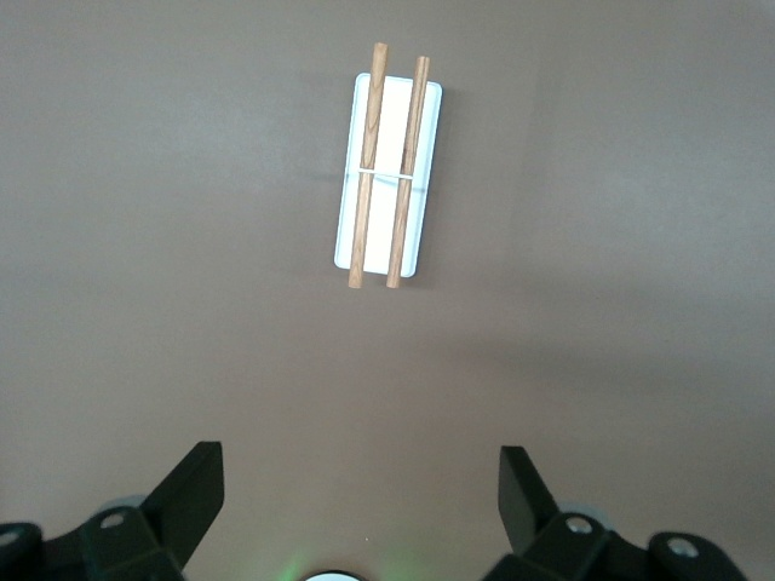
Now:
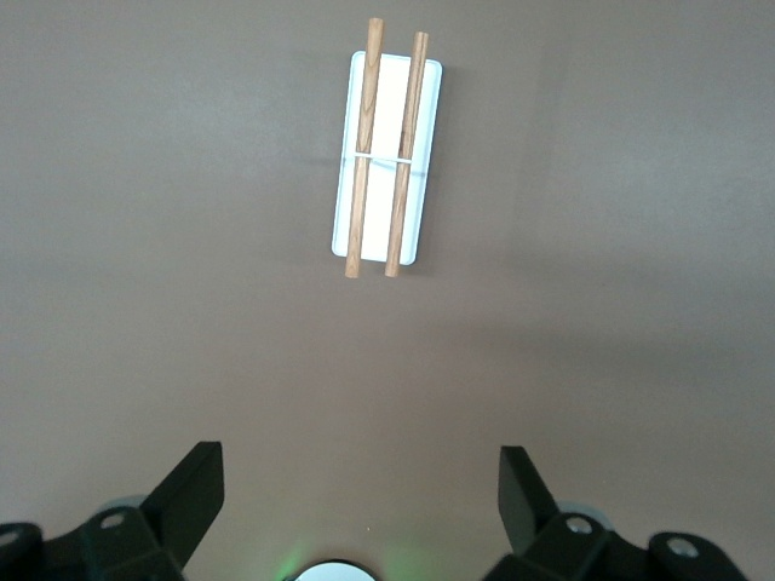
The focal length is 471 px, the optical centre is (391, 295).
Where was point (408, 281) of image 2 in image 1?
[409, 293]
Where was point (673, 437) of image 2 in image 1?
[667, 448]
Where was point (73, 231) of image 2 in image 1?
[82, 242]
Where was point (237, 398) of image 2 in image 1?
[239, 407]
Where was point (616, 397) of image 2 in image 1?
[611, 408]
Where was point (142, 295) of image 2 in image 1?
[148, 305]
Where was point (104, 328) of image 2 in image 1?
[110, 337]
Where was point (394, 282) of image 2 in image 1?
[395, 294]
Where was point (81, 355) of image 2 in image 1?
[86, 363]
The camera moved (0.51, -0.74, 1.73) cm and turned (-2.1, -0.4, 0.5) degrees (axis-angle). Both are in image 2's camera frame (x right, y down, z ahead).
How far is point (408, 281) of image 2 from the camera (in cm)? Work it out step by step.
Match in image 1: (409, 293)
Lens distortion: small
With the camera's turn undone = (409, 293) rotated by (2.1, 0.4, -0.5) degrees = (412, 276)
Parallax in y = 276 − 281 = -5 px, too small to triangulate
Estimated depth ≈ 60.8 cm
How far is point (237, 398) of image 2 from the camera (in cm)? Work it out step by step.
Match in image 1: (239, 407)
Lens distortion: small
With the camera's turn undone = (239, 407) rotated by (2.1, 0.4, -0.5) degrees = (245, 390)
Parallax in x = 245 − 237 = 8 px, too small to triangulate
Estimated depth ≈ 65.5 cm
